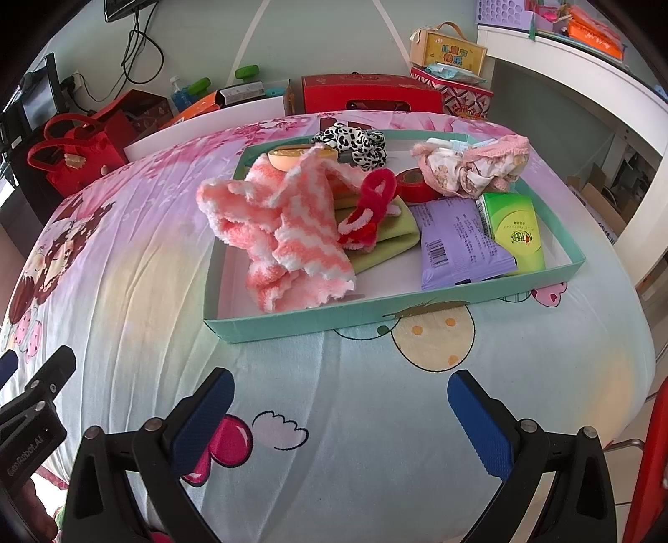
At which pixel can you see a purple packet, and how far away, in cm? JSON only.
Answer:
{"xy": [455, 241], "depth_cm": 14.6}

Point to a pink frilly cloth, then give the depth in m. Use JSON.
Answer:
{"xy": [471, 165], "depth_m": 0.148}

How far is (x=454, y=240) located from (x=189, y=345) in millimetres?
186

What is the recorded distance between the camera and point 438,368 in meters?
0.137

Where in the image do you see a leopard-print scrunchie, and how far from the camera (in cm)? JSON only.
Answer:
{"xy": [355, 143], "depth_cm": 22.3}

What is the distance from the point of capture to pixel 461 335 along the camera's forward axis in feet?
0.484

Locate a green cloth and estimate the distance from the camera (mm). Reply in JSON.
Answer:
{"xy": [388, 238], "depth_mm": 179}

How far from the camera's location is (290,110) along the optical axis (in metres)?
0.469

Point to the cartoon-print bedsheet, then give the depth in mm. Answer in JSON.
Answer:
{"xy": [355, 417], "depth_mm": 125}

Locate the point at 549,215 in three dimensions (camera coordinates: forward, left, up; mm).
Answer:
(177, -205, 77)

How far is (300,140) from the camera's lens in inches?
9.53

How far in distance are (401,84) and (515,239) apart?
1.835ft

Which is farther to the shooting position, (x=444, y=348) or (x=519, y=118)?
(x=519, y=118)

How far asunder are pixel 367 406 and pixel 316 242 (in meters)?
0.093

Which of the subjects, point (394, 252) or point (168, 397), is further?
point (394, 252)

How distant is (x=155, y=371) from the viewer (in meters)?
0.138

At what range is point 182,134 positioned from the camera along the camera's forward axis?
396 mm

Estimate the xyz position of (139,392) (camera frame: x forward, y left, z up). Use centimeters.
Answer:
(12.8, 13.7, -6.8)

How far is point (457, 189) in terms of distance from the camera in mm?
167

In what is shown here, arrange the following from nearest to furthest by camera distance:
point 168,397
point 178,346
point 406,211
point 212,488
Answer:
1. point 212,488
2. point 168,397
3. point 178,346
4. point 406,211

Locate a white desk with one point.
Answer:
(576, 71)

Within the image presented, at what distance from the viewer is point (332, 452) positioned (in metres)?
0.114

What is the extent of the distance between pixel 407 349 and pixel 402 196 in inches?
5.08
